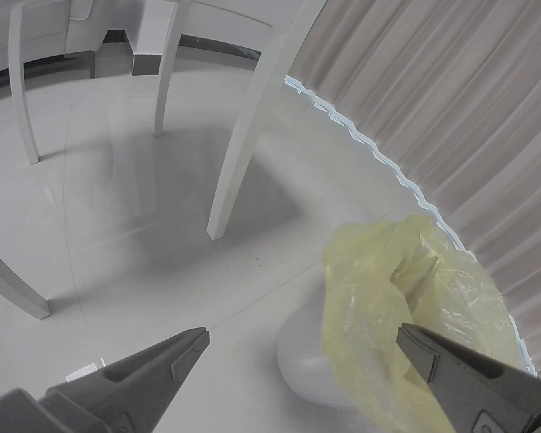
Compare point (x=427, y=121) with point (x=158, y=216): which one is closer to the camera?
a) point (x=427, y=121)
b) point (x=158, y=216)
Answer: b) point (x=158, y=216)
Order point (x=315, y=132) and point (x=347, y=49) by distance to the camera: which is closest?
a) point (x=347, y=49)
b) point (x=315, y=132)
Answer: b) point (x=315, y=132)
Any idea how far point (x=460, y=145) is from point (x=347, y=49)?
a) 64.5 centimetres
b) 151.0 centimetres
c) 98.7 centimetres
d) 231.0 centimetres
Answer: c) 98.7 centimetres
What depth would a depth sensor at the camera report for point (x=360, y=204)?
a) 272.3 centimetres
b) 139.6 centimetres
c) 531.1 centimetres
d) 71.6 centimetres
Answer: d) 71.6 centimetres
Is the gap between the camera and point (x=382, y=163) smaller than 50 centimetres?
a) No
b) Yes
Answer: a) No
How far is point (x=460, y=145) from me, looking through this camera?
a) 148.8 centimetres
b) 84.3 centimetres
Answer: b) 84.3 centimetres
